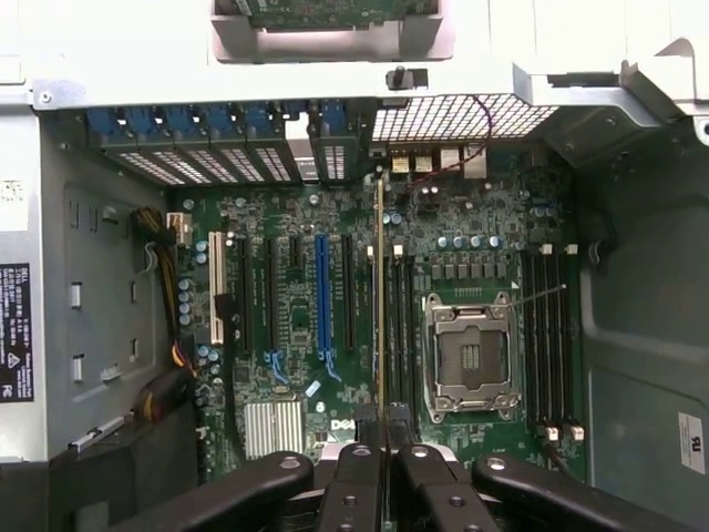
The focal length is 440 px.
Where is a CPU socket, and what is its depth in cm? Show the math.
Location: (471, 360)
Edge pixels: (467, 305), (473, 410)
Span in pixels = √((473 - 467)² + (410 - 305)²) = 105 px
Actual span ≈ 8.3 cm
Distance from the camera = focal length × actual span / span in pixels = 440 × 8.3 / 105 = 34.8 cm
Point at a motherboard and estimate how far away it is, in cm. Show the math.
Location: (476, 329)
Edge pixels: (182, 327), (577, 312)
Span in pixels = √((577 - 182)² + (327 - 312)²) = 395 px
Actual span ≈ 31.7 cm
Distance from the camera = focal length × actual span / span in pixels = 440 × 31.7 / 395 = 35.3 cm
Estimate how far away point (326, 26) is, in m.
0.345
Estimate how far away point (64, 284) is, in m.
0.216
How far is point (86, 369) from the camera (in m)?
0.233
